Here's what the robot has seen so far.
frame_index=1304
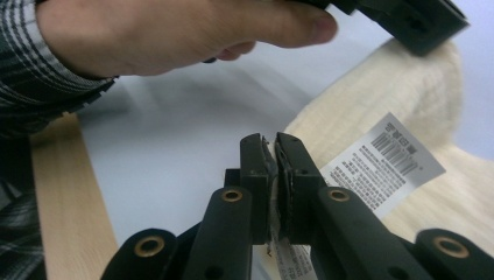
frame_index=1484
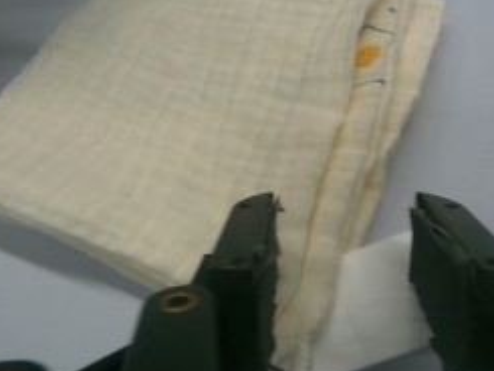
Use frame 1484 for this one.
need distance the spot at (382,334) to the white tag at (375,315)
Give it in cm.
My estimate is 1.2 centimeters.
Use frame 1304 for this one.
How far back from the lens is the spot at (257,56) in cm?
It's roughly 25.3 centimeters from the lens.
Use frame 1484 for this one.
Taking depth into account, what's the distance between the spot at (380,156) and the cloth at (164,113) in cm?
It comes to 7.7 centimeters.
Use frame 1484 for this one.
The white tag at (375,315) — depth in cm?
Around 9.7 centimeters.
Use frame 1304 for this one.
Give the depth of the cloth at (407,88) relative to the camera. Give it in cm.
11.1 centimeters, roughly.
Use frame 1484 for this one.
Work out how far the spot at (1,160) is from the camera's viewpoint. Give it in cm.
The depth is 16.0 centimeters.
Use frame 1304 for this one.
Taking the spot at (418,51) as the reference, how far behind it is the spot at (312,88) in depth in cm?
The gap is 10.3 centimeters.
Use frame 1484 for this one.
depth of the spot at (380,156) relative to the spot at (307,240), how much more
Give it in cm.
2.8 centimeters more distance.
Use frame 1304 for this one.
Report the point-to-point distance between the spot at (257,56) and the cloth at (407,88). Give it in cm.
roughly 16.5 centimeters
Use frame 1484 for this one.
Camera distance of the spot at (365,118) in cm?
Maybe 13.4 centimeters.
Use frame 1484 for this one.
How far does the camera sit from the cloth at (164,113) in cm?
I'd estimate 16.2 centimeters.
